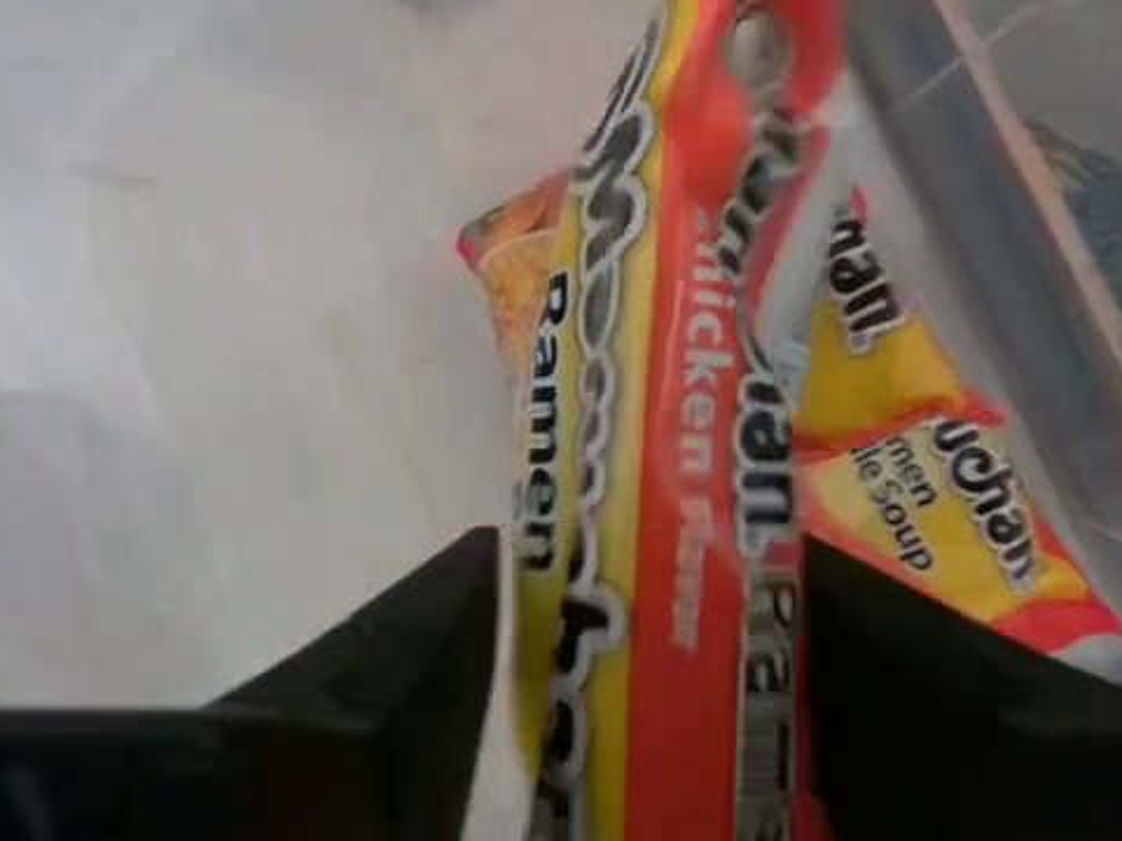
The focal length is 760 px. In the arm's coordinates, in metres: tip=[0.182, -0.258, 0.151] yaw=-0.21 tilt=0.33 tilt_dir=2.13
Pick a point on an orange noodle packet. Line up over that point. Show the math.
Orange noodle packet: pixel (667, 445)
Going straight down, the gripper lands at: (625, 554)
Gap right in the image ~ 0.008 m
Gap up in the image ~ 0.020 m
Image right, in the arm's axes = (cos(yaw), sin(yaw)) = (cos(-0.21), sin(-0.21)) = (0.978, -0.208)
Image up, in the arm's axes = (-sin(yaw), cos(yaw)) = (0.208, 0.978)
Move = gap right * image right + gap up * image up = 0.008 * (0.978, -0.208) + 0.020 * (0.208, 0.978) = (0.012, 0.018) m
Goal = tip + move = (0.182, -0.258) + (0.012, 0.018) = (0.194, -0.240) m
Distance to move = sqrt(0.012**2 + 0.018**2) = 0.022 m
Lined up before the move (within 0.02 m)? 0.022 >= 0.02, so no
